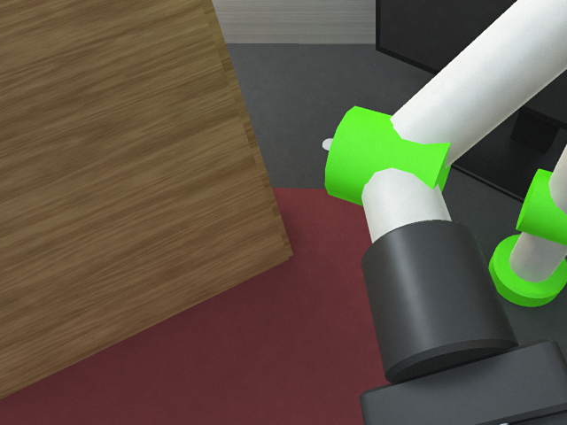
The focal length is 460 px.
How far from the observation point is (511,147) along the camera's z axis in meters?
0.667

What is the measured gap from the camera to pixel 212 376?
571 mm

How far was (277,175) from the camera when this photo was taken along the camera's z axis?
72.3cm

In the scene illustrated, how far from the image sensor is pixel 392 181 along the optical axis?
28.1 cm

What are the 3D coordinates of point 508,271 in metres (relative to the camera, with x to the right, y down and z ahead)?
(0.273, 0.071, 0.540)

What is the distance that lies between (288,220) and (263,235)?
0.113 metres

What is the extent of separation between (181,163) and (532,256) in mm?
382

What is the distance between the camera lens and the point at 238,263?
593 millimetres

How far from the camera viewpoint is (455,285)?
8.84 inches

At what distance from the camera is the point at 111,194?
41.9 cm

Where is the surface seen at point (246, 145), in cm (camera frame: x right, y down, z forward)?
(-3.4, -6.3, 44.0)

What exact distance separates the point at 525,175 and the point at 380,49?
29.4 centimetres

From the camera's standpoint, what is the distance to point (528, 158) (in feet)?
2.138

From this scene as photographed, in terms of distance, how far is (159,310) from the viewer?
60.0 centimetres

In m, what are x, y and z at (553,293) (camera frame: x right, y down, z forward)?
(0.316, 0.095, 0.519)

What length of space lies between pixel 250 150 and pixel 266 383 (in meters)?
0.285
